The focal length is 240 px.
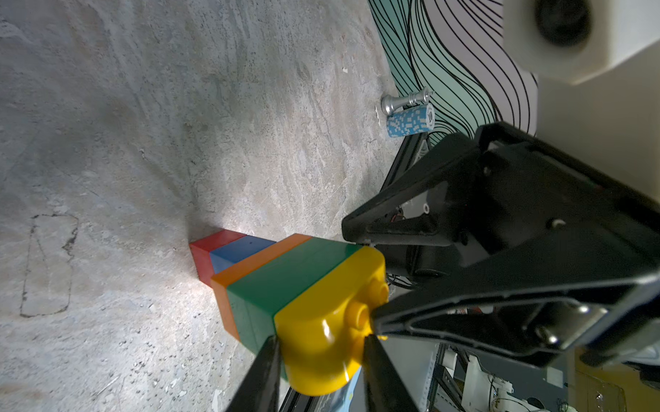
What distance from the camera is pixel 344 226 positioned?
0.444ft

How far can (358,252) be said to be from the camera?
0.400ft

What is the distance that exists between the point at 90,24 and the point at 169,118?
61mm

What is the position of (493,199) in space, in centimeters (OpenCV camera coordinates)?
(8.4, -0.3, 12.8)

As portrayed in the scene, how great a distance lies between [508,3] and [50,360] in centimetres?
27.5

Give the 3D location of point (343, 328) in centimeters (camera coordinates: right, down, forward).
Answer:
(0.5, 4.3, 9.0)

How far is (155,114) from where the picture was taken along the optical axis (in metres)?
0.17

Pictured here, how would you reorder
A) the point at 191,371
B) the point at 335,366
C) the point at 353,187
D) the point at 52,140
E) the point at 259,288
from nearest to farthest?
the point at 335,366, the point at 259,288, the point at 52,140, the point at 191,371, the point at 353,187

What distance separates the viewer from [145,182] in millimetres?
167

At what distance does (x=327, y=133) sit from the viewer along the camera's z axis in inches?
12.10

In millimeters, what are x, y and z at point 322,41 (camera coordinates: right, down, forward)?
(-10, -187, 296)

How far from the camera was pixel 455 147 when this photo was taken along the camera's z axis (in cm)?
12.8

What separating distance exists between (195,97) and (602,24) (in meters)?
0.22

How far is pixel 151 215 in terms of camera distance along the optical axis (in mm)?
171

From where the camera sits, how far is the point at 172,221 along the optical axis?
0.594 ft

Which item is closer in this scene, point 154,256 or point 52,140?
point 52,140

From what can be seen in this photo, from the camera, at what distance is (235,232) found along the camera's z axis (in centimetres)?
19.7

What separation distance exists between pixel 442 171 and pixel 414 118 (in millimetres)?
314

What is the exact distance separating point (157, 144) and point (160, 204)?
4.1 cm

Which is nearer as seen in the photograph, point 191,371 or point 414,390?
point 191,371

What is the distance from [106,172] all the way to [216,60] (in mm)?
117

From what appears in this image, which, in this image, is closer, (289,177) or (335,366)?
(335,366)

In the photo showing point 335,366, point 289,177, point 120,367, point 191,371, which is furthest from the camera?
point 289,177
